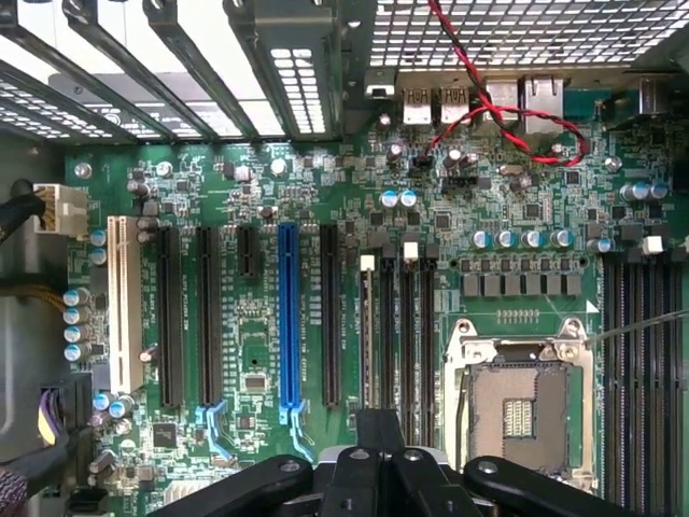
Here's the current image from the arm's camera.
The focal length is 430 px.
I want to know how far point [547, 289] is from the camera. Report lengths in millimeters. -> about 210 mm
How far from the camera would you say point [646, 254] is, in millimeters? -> about 201 mm
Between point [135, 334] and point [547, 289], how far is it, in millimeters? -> about 207 mm
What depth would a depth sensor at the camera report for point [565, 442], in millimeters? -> about 216 mm
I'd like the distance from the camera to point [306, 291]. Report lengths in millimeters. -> about 218 mm
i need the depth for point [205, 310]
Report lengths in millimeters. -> about 212 mm
